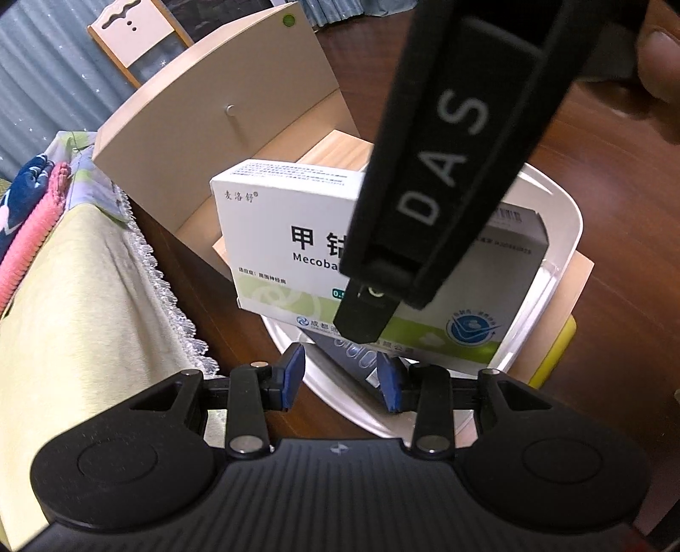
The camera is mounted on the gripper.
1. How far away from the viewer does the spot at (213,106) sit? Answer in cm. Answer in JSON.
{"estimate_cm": 40.6}
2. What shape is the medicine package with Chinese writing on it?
It is a rectangular box.
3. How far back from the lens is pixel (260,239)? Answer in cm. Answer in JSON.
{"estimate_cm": 10.8}
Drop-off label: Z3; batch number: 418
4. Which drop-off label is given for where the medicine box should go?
Drop-off label Z3
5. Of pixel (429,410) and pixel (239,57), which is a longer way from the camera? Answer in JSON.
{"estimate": "pixel (239,57)"}
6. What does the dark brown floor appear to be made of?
It appears to be made of wood or a wood-look laminate.
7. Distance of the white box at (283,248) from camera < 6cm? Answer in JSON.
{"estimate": false}
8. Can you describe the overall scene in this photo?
A black gripper is in the foreground, with a white and green medicine box just beyond its jaws, above a white container. A bed with pale yellow fabric and a lace-like edge is on the left, and light blue curtains hang in the background. The floor is dark brown, and part of a hand shows at the upper right.
